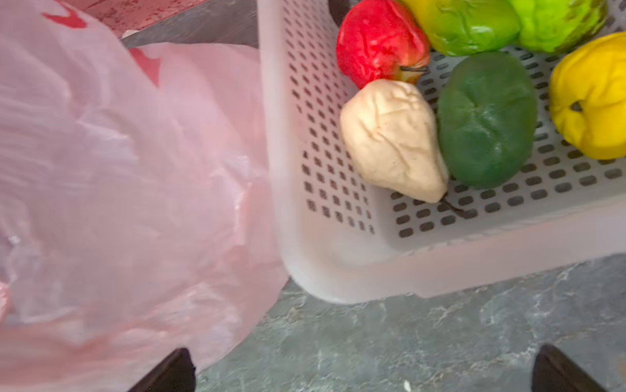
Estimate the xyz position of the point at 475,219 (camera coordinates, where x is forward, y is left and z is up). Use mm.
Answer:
(235, -115, -15)

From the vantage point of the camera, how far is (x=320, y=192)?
20.7 centimetres

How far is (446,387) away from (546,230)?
0.133m

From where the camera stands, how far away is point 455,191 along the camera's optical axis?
0.247 metres

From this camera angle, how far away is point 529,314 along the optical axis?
8.28 inches

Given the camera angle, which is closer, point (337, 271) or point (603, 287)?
point (337, 271)

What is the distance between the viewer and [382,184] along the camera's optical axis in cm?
24.7

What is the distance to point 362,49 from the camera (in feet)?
0.803

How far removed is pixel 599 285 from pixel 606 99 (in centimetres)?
10.6

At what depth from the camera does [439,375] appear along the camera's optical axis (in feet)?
0.729

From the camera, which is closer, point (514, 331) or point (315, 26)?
point (514, 331)

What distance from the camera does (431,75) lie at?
28.4 cm

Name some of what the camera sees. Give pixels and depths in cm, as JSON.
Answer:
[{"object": "white basket", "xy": [512, 265], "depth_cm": 13.3}]

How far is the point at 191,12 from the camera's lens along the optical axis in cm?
46.5

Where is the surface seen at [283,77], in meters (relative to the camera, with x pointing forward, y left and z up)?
(0.217, 0.017, 0.069)

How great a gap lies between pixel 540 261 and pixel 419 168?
103mm

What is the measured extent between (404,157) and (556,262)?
0.363ft

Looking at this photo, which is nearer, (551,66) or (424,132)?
(424,132)
